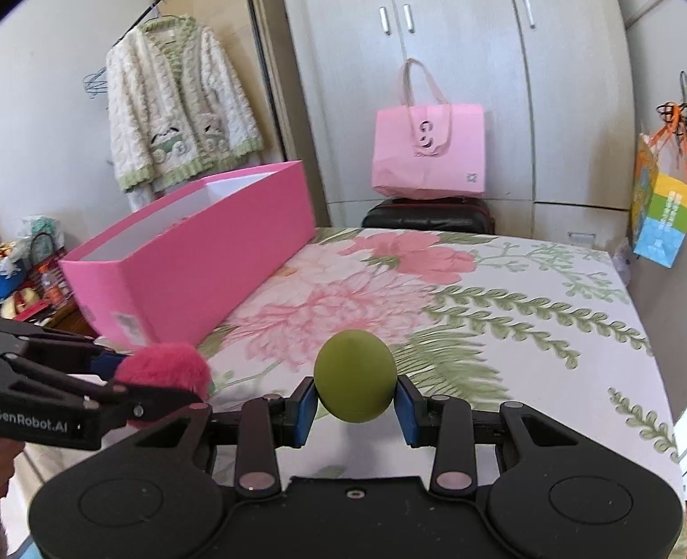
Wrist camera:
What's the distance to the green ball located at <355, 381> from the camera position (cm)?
12.1
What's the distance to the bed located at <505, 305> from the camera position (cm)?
26.2
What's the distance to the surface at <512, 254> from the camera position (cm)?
33.9
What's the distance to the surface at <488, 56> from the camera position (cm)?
72.3
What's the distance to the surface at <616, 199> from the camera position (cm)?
75.3
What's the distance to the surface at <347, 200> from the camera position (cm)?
114.3
